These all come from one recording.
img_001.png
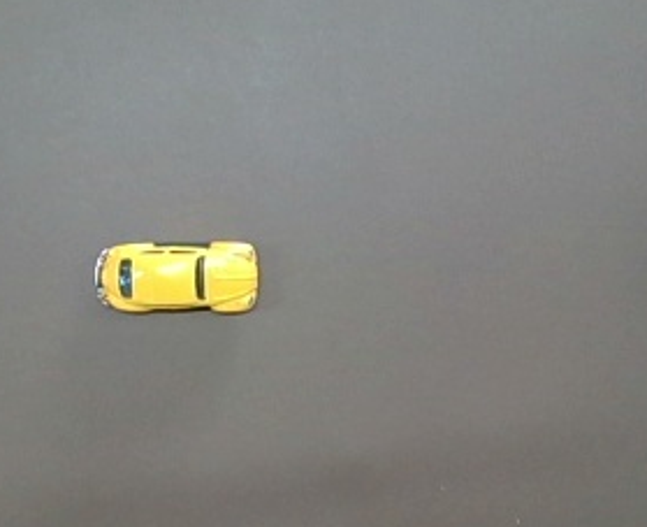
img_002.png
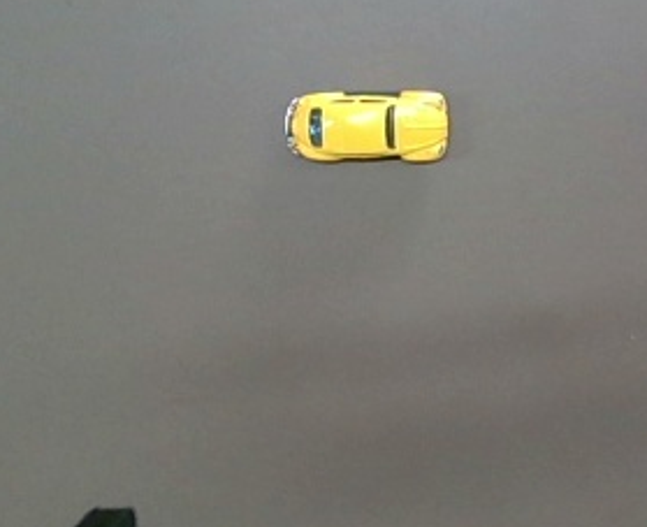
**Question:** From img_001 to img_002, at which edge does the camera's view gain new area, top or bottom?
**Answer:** bottom

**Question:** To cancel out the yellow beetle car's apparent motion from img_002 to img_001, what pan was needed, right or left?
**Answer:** left

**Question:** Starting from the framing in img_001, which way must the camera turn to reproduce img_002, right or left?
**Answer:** left

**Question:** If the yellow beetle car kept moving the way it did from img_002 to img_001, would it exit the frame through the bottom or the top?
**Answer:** the bottom

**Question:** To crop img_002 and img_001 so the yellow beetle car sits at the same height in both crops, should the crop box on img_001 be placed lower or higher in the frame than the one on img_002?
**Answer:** lower

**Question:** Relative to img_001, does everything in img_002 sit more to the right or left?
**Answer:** right

